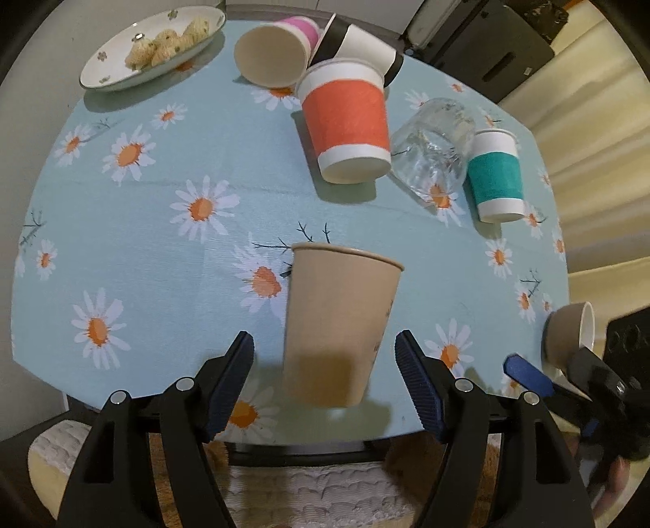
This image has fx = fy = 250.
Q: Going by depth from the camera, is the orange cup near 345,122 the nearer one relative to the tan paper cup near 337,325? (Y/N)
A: N
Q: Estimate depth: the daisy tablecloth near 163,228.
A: Measured from the camera, the daisy tablecloth near 163,228 is 16.1 cm away.
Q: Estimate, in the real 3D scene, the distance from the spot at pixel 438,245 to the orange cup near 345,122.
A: The straight-line distance between the spot at pixel 438,245 and the orange cup near 345,122 is 13.9 cm.
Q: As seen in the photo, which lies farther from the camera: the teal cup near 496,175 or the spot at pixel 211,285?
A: Of the teal cup near 496,175 and the spot at pixel 211,285, the one farther from the camera is the teal cup near 496,175.
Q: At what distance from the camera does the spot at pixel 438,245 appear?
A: The spot at pixel 438,245 sits 22.0 cm from the camera.
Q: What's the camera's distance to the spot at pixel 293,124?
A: The range from the camera to the spot at pixel 293,124 is 20.2 cm.
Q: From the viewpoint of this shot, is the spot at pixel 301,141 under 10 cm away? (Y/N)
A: N
